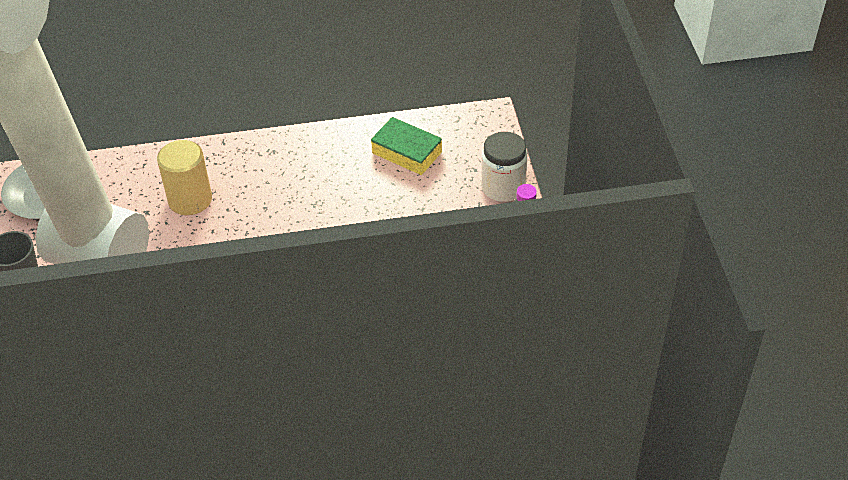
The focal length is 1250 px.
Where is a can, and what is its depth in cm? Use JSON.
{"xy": [184, 177], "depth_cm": 200.9}
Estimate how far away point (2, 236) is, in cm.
192.3
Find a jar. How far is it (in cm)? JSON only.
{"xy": [503, 166], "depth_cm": 202.3}
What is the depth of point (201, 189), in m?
2.049
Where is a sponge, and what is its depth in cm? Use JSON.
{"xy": [406, 145], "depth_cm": 212.9}
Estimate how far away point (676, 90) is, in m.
3.303
